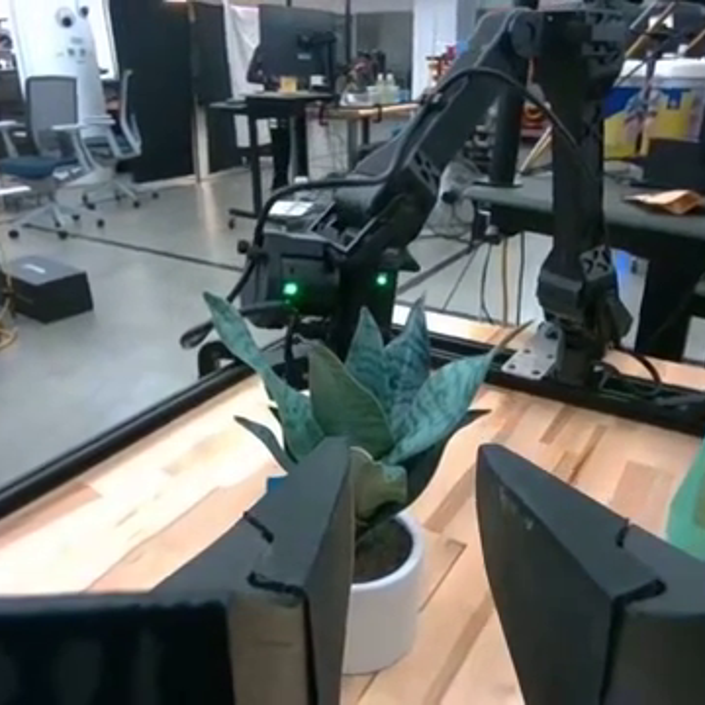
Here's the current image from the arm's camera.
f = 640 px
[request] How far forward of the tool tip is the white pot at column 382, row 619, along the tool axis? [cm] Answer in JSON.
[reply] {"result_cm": 21.7}
